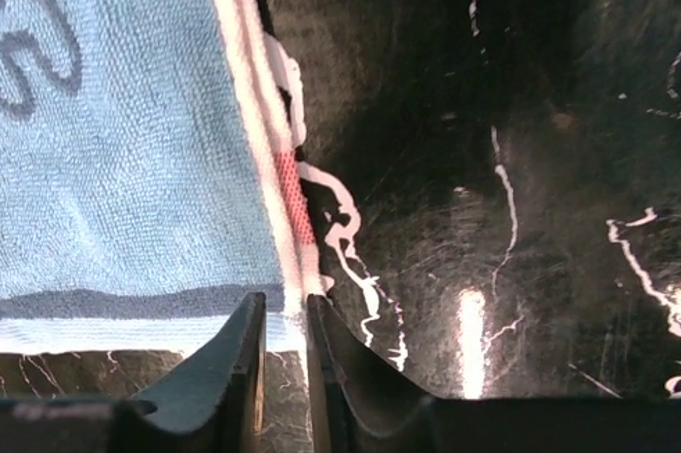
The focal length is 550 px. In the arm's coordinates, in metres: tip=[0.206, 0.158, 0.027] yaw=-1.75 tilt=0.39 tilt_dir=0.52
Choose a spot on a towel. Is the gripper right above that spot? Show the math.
Towel: at (71, 172)
Going straight down, the gripper lands at: (299, 273)
Offset right in the image ≈ -0.067 m
Offset up in the image ≈ 0.028 m
Image right, in the arm's axes = (cos(yaw), sin(yaw)) = (cos(-1.75), sin(-1.75)) = (-0.178, -0.984)
Image up, in the arm's axes = (-sin(yaw), cos(yaw)) = (0.984, -0.178)
Move = offset right × image right + offset up × image up = -0.067 × (-0.178, -0.984) + 0.028 × (0.984, -0.178) = (0.039, 0.061) m
New position = tip + move = (0.206, 0.158) + (0.039, 0.061) = (0.245, 0.219) m
Distance to move = √(0.039² + 0.061²) = 0.072 m
Lined up (within 0.02 m)? 0.072 ≥ 0.02, so no
